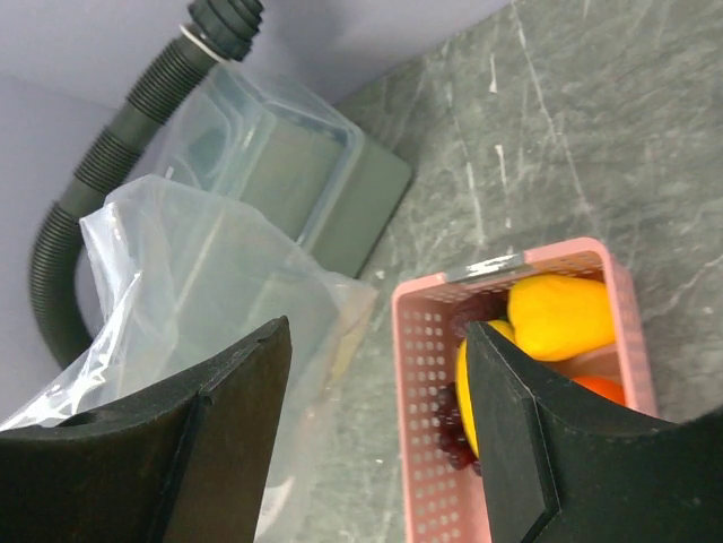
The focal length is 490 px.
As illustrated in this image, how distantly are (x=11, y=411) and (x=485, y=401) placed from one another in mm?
689

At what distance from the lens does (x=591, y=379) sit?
367 mm

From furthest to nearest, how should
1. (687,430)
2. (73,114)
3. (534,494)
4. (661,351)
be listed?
(73,114), (661,351), (534,494), (687,430)

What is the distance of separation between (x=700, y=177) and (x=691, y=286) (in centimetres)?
8.8

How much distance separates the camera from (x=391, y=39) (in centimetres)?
59.6

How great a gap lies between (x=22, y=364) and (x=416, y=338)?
0.50 metres

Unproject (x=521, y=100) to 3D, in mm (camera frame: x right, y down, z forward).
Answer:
(167, -179, 499)

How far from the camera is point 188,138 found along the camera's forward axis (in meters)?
0.55

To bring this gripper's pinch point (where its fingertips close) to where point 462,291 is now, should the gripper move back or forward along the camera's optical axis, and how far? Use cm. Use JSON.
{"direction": "forward", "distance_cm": 31.3}

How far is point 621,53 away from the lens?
429mm

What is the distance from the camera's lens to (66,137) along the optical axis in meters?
0.71

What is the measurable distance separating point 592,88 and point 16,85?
28.50 inches

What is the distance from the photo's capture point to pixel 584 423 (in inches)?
2.63

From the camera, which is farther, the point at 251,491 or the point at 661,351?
the point at 661,351

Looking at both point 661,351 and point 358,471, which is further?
point 358,471

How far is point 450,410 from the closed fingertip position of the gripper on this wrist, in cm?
32.0

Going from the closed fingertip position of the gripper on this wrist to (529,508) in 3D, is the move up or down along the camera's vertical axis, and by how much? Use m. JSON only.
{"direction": "down", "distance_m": 0.020}

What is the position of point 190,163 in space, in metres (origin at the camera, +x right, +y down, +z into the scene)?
(-0.182, -0.116, 0.538)

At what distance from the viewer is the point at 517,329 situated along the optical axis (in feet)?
1.30

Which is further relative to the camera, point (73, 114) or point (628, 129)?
point (73, 114)

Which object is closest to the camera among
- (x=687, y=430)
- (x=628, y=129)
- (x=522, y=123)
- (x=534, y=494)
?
(x=687, y=430)

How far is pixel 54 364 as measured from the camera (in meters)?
0.66

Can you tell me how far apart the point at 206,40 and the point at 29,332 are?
1.414 feet

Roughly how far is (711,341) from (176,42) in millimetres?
546

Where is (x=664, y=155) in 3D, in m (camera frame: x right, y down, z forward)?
(0.255, -0.097, 0.391)

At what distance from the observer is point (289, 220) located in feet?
1.73

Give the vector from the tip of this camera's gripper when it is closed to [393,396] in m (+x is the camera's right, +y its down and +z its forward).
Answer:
(0.033, 0.127, 0.421)
